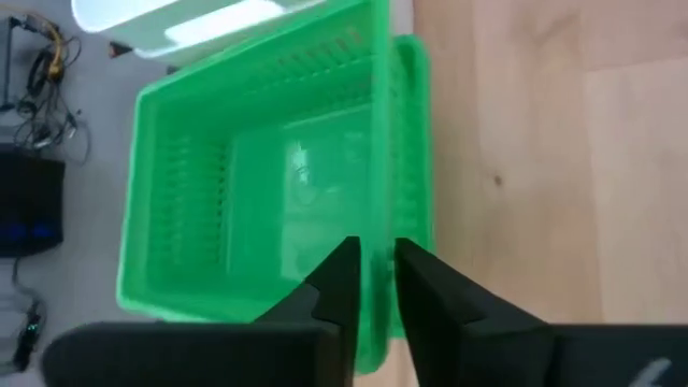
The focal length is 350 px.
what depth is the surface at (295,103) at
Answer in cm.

Approx. 19.3 cm

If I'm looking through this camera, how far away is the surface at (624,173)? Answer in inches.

Approx. 6.1 in

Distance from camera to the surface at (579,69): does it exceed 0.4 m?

Nope

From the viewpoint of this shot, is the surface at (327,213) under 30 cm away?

Yep

